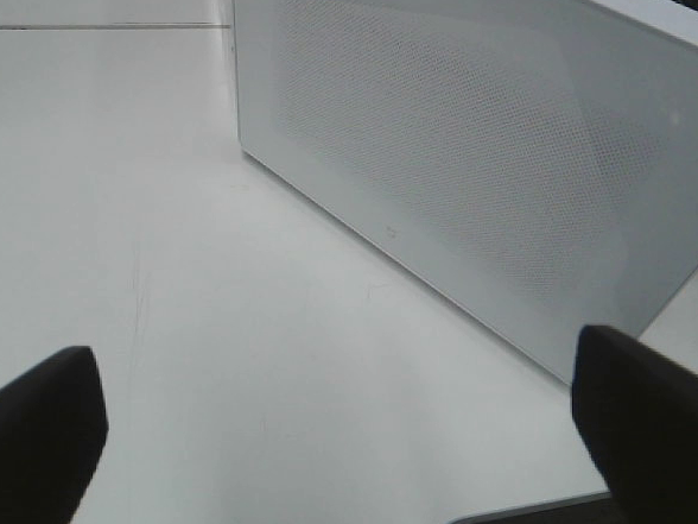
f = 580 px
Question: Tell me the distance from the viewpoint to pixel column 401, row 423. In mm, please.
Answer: ~393mm

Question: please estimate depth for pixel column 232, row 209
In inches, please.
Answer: ~19.7in

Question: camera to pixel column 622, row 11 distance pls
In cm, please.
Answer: ~25.4cm

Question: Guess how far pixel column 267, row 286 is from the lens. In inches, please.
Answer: ~17.8in

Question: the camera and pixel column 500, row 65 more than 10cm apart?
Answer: yes

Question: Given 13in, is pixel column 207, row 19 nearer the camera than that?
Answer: no

